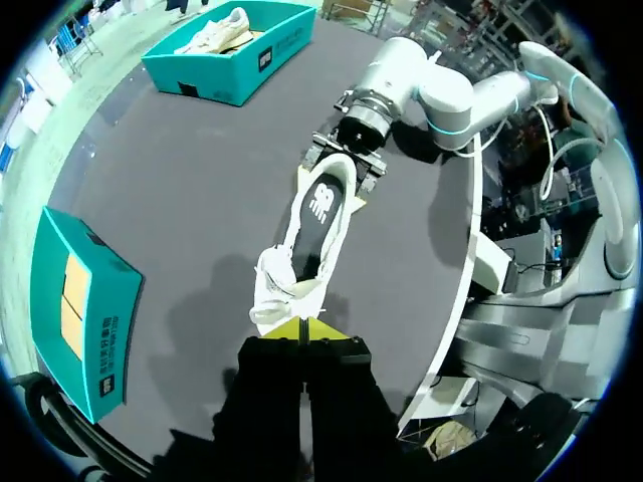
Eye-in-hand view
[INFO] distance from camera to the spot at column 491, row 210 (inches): 49.6
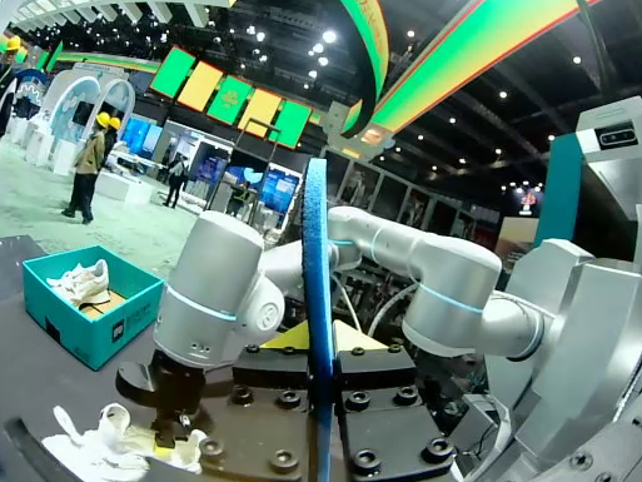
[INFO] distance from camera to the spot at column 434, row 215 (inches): 99.3
